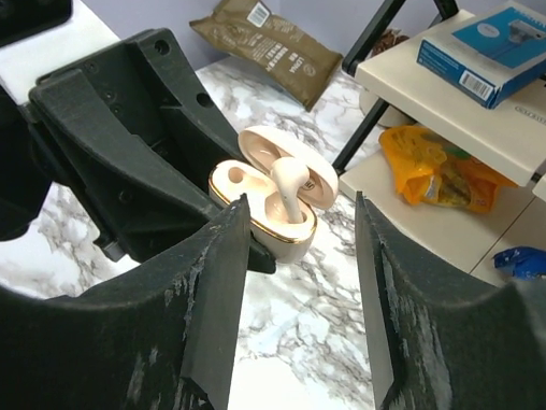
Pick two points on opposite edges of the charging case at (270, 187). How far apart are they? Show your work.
Physical size: about 4.9 cm
Edges: (231, 160), (317, 220)
Apparent size = sqrt((317 - 231)^2 + (220 - 160)^2) = 105 px
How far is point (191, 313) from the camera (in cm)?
8.4
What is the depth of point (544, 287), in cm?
3.4
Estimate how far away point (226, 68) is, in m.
0.88
